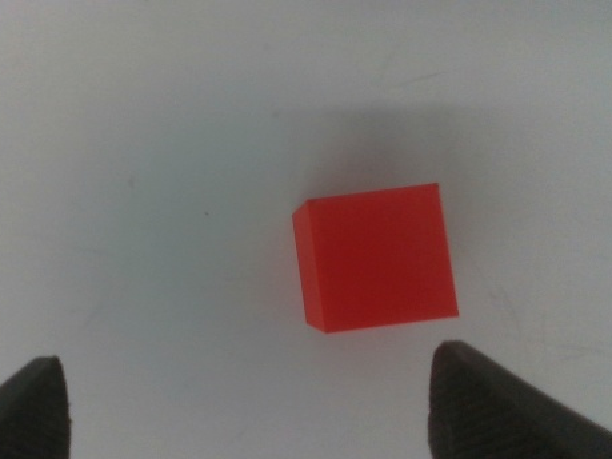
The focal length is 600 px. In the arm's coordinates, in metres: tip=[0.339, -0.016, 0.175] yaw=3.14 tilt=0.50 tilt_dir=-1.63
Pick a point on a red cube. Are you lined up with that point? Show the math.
Red cube: at (371, 235)
Where the gripper would land: (242, 346)
Gap right in the picture: about 0.048 m
Gap up in the picture: about 0.041 m
Picture right, in the arm's axes = (cos(yaw), sin(yaw)) = (cos(3.14), sin(3.14)) = (-1.000, 0.002)
Picture up, in the arm's axes = (-sin(yaw), cos(yaw)) = (-0.002, -1.000)
Move = gap right * picture right + gap up * picture up = 0.048 * (-1.000, 0.002) + 0.041 * (-0.002, -1.000) = (-0.048, -0.041) m
Goal = tip + move = (0.339, -0.016) + (-0.048, -0.041) = (0.291, -0.057) m
Distance to move = sqrt((-0.048)^2 + (-0.041)^2) = 0.063 m
Lined up (within 0.02 m)? 0.063 >= 0.02, so no
